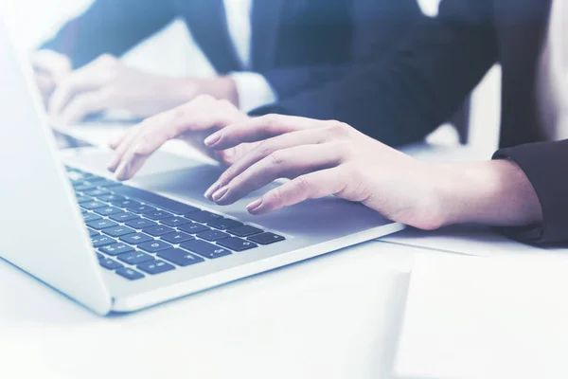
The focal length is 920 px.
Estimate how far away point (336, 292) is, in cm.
57.2
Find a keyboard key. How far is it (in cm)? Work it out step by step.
Pixel: (155, 200)
Edges: (113, 189), (198, 209)
Apparent size = sqrt((198 - 113)^2 + (209 - 189)^2) = 87 px
True size: about 6.7 cm
Distance from the camera = focal length * true size / apparent size = 920 * 6.7 / 87 = 70.9 cm
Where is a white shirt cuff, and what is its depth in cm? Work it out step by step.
Pixel: (253, 90)
Edges: (231, 73), (270, 103)
Apparent size = sqrt((270 - 231)^2 + (103 - 73)^2) = 49 px
True size: about 6.3 cm
Distance from the camera = focal length * true size / apparent size = 920 * 6.3 / 49 = 118.3 cm
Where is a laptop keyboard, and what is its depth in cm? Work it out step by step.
Pixel: (155, 229)
Edges: (81, 210), (284, 239)
Apparent size = sqrt((284 - 81)^2 + (239 - 210)^2) = 205 px
True size: about 13.8 cm
Distance from the camera = focal length * true size / apparent size = 920 * 13.8 / 205 = 61.9 cm
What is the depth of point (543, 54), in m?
0.86
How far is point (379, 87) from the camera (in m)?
0.97
